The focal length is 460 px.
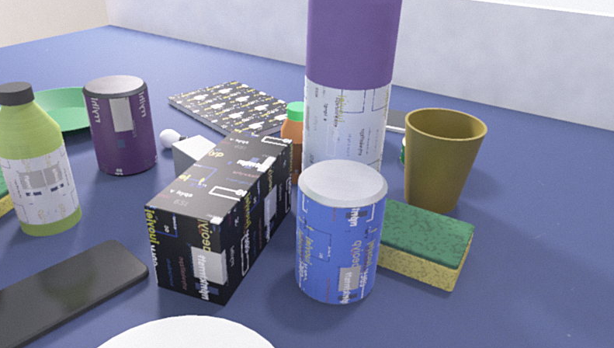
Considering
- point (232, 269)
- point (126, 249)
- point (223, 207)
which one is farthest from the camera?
point (126, 249)

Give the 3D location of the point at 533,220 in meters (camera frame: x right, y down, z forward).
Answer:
(0.261, 0.053, 0.534)

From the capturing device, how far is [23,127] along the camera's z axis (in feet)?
1.400

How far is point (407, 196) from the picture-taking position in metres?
0.551

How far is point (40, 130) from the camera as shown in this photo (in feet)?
1.430

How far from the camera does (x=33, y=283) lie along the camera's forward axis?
1.331 ft

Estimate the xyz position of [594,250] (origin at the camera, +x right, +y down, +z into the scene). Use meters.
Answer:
(0.304, 0.081, 0.490)

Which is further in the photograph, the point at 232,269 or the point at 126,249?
the point at 126,249

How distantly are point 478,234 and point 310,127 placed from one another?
218mm

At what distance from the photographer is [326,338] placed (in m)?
0.376

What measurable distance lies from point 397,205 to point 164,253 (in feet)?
0.791

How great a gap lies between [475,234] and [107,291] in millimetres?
374

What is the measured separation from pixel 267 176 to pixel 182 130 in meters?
0.317

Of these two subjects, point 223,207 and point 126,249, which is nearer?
point 223,207

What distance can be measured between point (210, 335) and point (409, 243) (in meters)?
0.197

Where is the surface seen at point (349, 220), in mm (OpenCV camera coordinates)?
(33, 36, 359)

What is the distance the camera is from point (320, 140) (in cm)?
47.2

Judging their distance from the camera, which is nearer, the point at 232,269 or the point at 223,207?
the point at 223,207

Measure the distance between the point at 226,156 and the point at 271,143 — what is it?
5.3 cm

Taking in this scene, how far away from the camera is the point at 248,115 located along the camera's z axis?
2.424ft

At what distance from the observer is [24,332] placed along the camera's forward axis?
0.360 m

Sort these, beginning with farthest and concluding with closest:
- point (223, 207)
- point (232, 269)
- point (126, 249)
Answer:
point (126, 249)
point (232, 269)
point (223, 207)

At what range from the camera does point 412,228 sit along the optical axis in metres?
0.456
